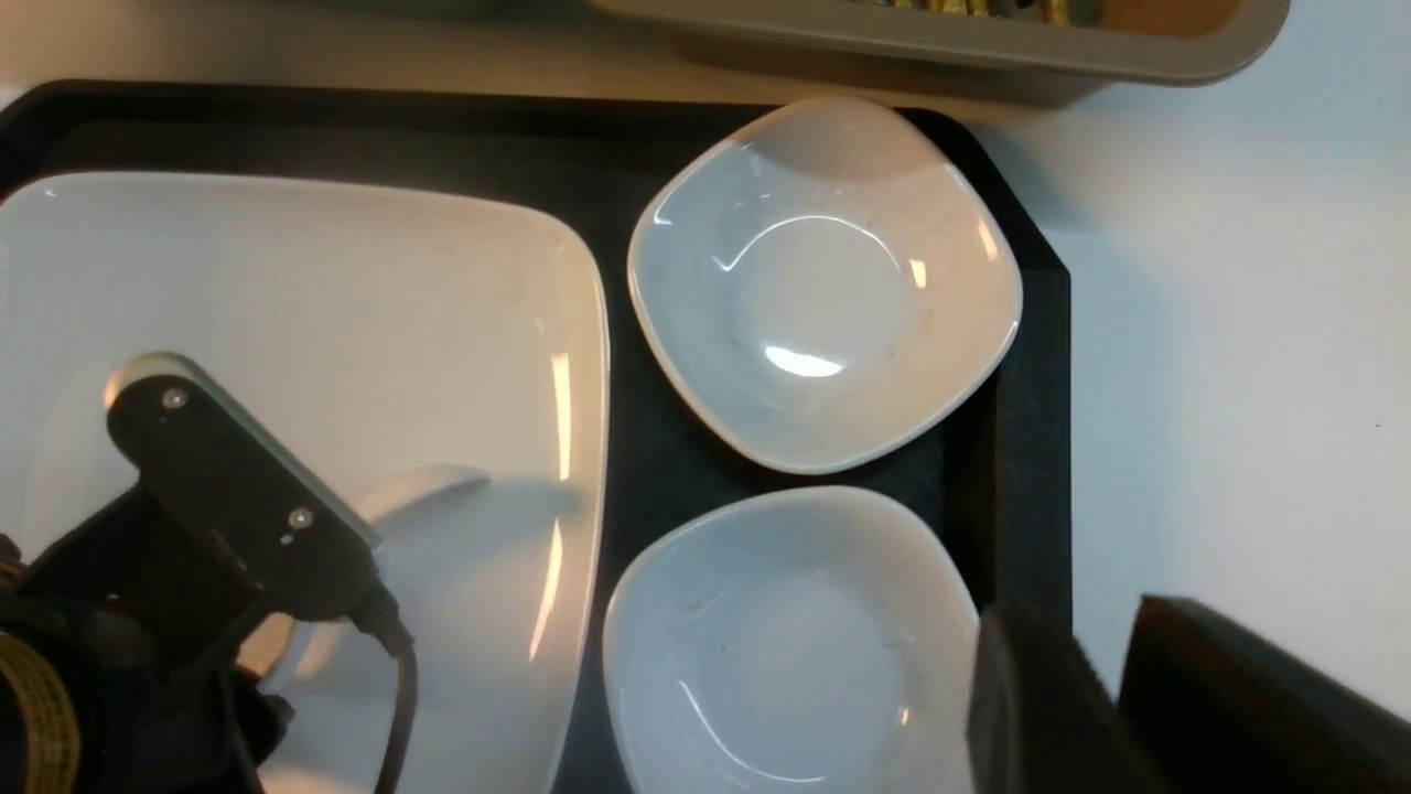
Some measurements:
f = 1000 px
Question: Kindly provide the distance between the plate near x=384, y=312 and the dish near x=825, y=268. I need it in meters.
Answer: 0.171m

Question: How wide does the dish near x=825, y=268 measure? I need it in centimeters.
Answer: 12.8cm

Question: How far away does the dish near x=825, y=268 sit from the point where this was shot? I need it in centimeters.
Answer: 38.7cm

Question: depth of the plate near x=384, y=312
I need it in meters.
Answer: 0.386m

